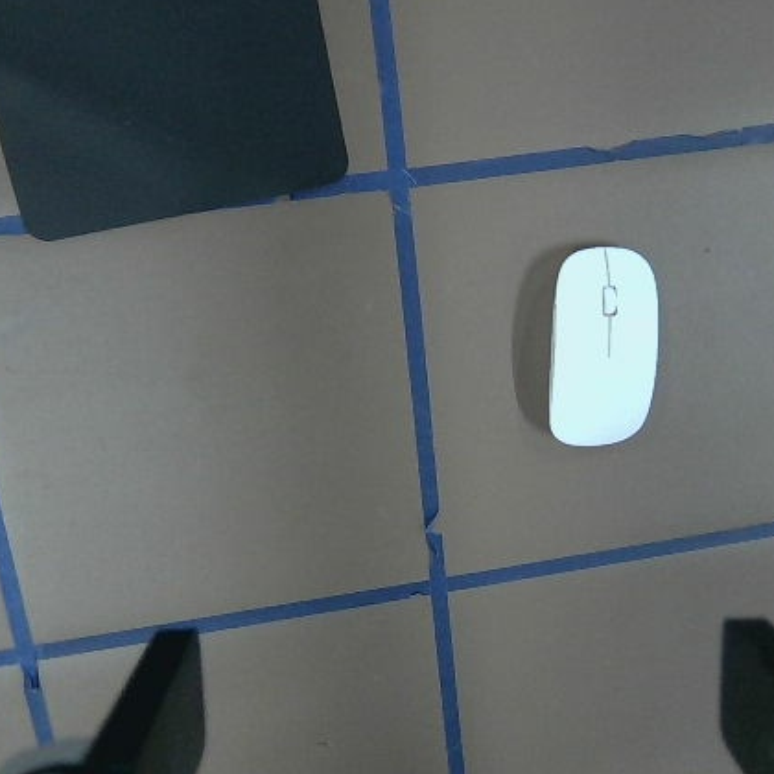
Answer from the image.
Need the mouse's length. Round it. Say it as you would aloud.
eleven centimetres

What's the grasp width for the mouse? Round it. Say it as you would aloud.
six centimetres

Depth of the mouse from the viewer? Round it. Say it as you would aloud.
forty-six centimetres

